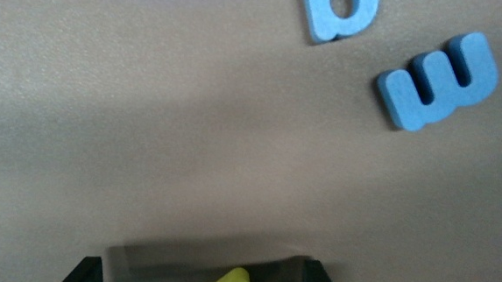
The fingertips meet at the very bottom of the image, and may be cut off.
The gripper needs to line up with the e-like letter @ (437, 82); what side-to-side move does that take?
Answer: 8.7 centimetres right.
